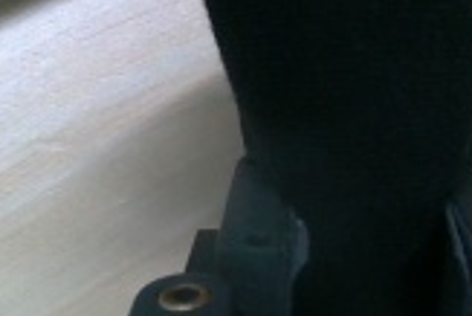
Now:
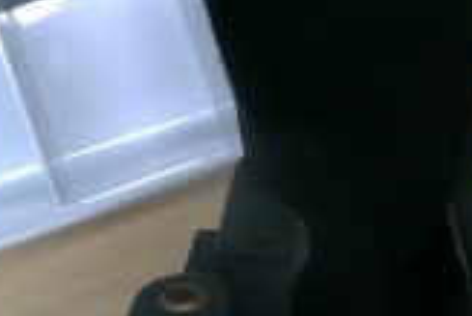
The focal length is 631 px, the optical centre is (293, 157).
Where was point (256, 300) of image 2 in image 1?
on the gripper
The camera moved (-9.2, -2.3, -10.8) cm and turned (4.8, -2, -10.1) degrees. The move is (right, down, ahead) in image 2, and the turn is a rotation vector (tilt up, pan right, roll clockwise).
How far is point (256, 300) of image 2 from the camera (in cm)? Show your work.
Match in image 1: it moves with the camera, so can't triangulate
Depth ~ 7.8 cm
